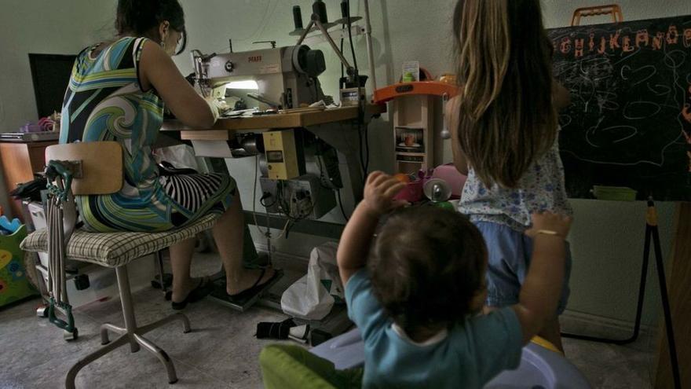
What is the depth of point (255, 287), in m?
1.995
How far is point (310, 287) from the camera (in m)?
1.754
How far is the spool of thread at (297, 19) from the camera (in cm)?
186.5
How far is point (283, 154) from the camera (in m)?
1.515
